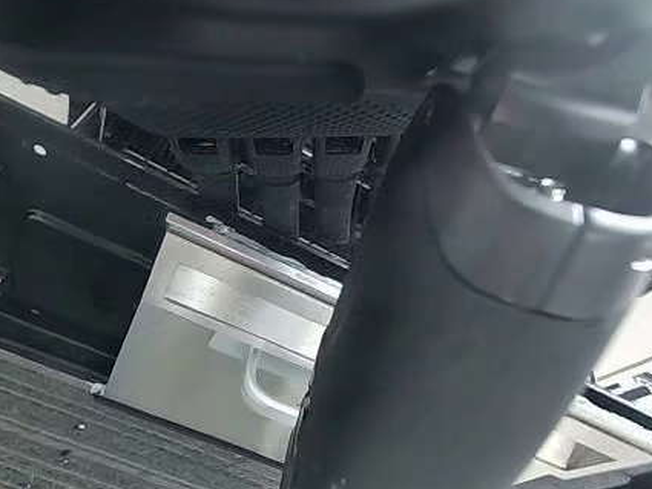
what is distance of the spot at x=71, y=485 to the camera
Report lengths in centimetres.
Looks like 58.7 cm.
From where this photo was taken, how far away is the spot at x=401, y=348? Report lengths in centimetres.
The spot at x=401, y=348 sits about 6.8 cm away.
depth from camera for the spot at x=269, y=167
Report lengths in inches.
Close to 5.9 in.
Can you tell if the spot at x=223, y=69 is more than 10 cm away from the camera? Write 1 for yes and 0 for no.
0
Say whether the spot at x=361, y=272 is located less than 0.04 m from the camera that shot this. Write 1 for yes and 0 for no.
0
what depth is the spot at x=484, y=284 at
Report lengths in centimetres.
Close to 5.9 cm.
